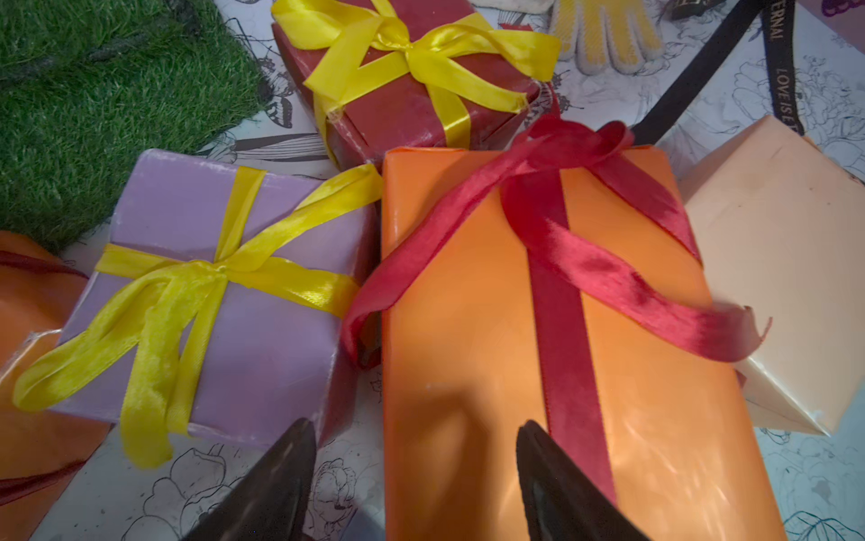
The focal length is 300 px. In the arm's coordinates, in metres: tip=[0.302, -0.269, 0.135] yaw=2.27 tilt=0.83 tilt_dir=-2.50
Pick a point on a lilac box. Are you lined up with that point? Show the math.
Lilac box: pixel (277, 374)
Where the gripper would land if lowered straight down: (416, 430)
Offset right in the picture: about -0.063 m
Offset up in the picture: about 0.018 m
Picture right, in the arm's axes = (cos(yaw), sin(yaw)) = (cos(2.27), sin(2.27)) = (-0.644, 0.765)
Picture up, in the arm's axes = (-sin(yaw), cos(yaw)) = (-0.765, -0.644)
Move = offset right * picture right + offset up * picture up = -0.063 * (-0.644, 0.765) + 0.018 * (-0.765, -0.644) = (0.027, -0.060) m
Target = tip + move = (0.302, -0.269) + (0.027, -0.060) = (0.329, -0.329) m
Length of the move = sqrt(0.027^2 + (-0.060)^2) = 0.066 m
Lined up (within 0.02 m)? 0.066 >= 0.02, so no
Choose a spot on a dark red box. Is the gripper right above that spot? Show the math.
Dark red box: pixel (392, 119)
Where the gripper would land if lowered straight down: (416, 430)
Offset right in the picture: about -0.013 m
Offset up in the picture: about 0.157 m
Picture right, in the arm's axes = (cos(yaw), sin(yaw)) = (cos(2.27), sin(2.27)) = (-0.644, 0.765)
Picture up, in the arm's axes = (-sin(yaw), cos(yaw)) = (-0.765, -0.644)
Move = offset right * picture right + offset up * picture up = -0.013 * (-0.644, 0.765) + 0.157 * (-0.765, -0.644) = (-0.112, -0.111) m
Target = tip + move = (0.302, -0.269) + (-0.112, -0.111) = (0.190, -0.380) m
Length of the move = sqrt((-0.112)^2 + (-0.111)^2) = 0.158 m
Lined up (within 0.02 m)? 0.158 >= 0.02, so no
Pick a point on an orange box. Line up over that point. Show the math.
Orange box: pixel (464, 391)
Where the gripper would land if lowered straight down: (416, 430)
Offset right in the picture: about 0.017 m
Offset up in the picture: about 0.011 m
Picture right, in the arm's axes = (cos(yaw), sin(yaw)) = (cos(2.27), sin(2.27)) = (-0.644, 0.765)
Picture up, in the arm's axes = (-sin(yaw), cos(yaw)) = (-0.765, -0.644)
Move = offset right * picture right + offset up * picture up = 0.017 * (-0.644, 0.765) + 0.011 * (-0.765, -0.644) = (-0.019, 0.006) m
Target = tip + move = (0.302, -0.269) + (-0.019, 0.006) = (0.283, -0.263) m
Length of the move = sqrt((-0.019)^2 + 0.006^2) = 0.01992 m
Lined up before the move (within 0.02 m)? 0.01992 < 0.02, so yes
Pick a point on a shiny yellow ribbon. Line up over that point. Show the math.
Shiny yellow ribbon: pixel (172, 295)
Where the gripper would land if lowered straight down: (416, 430)
Offset right in the picture: about -0.110 m
Offset up in the picture: about 0.049 m
Picture right, in the arm's axes = (cos(yaw), sin(yaw)) = (cos(2.27), sin(2.27)) = (-0.644, 0.765)
Picture up, in the arm's axes = (-sin(yaw), cos(yaw)) = (-0.765, -0.644)
Move = offset right * picture right + offset up * picture up = -0.110 * (-0.644, 0.765) + 0.049 * (-0.765, -0.644) = (0.033, -0.116) m
Target = tip + move = (0.302, -0.269) + (0.033, -0.116) = (0.335, -0.385) m
Length of the move = sqrt(0.033^2 + (-0.116)^2) = 0.121 m
Lined up before the move (within 0.02 m)? 0.121 >= 0.02, so no
